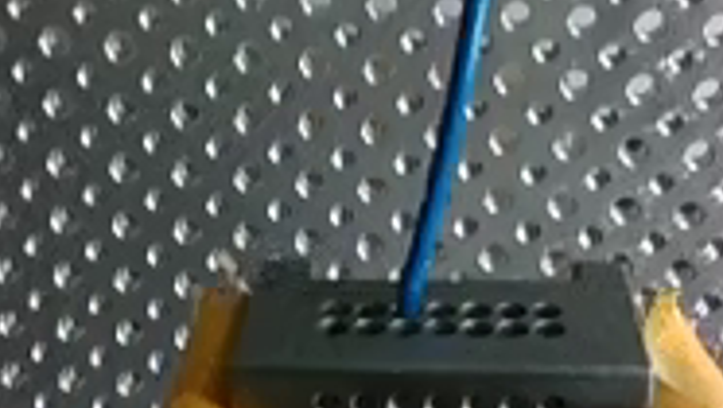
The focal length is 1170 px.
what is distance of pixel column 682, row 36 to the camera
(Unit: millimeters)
341mm.

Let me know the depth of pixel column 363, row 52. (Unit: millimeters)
354mm.

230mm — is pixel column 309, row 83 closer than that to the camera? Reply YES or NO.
NO.

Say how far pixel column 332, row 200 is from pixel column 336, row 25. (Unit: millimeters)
57mm.

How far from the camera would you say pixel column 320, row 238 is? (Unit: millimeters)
383mm.

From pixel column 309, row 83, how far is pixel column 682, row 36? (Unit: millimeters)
113mm.

